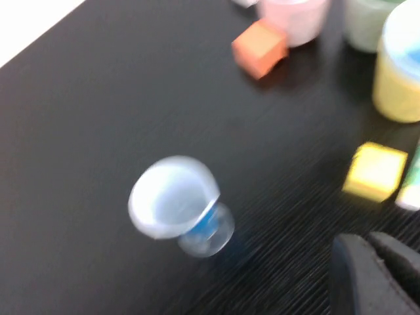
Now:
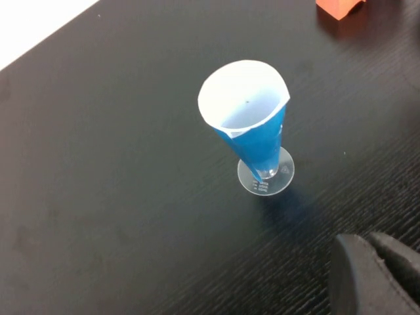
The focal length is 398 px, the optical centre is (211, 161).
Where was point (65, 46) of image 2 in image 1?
out of view
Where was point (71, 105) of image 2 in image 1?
[0, 167]
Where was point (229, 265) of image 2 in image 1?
out of view
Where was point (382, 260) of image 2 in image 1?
on the gripper
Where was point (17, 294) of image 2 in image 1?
out of view
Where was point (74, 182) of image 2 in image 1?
[11, 254]
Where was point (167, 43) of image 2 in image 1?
[97, 97]
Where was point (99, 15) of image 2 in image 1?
[23, 64]
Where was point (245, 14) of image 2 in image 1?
[173, 66]
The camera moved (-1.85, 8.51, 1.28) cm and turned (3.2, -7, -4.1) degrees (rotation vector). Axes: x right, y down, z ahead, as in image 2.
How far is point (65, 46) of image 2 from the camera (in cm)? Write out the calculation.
In image 1: out of view, so can't triangulate
Depth by eye: about 52.5 cm
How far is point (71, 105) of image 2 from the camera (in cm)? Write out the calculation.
In image 1: (0, 167)
Lens distortion: small
Without the rotation = (0, 167) rotated by (-3.2, 7, 4.1) degrees = (58, 176)
Disparity in y = 176 - 105 = 71 px
Pixels from centre = 176 - 161 = 15 px
Depth = (focal length * move down - pixels from centre * move ahead) / disparity = (398 * 8.51 - 15 * 1.28) / 71 = (3386.98 - 19.2) / 71 = 3367.78 / 71 = 47.4 cm
